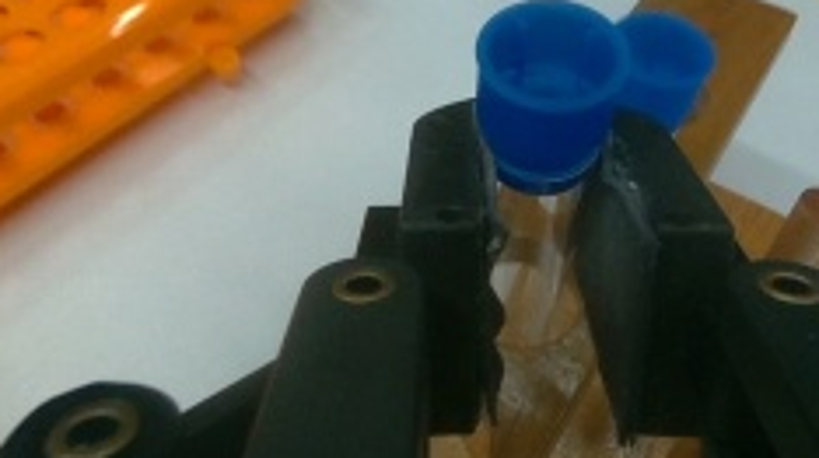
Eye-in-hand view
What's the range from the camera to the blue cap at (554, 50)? That's 7 cm.
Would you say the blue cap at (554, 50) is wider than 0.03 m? No
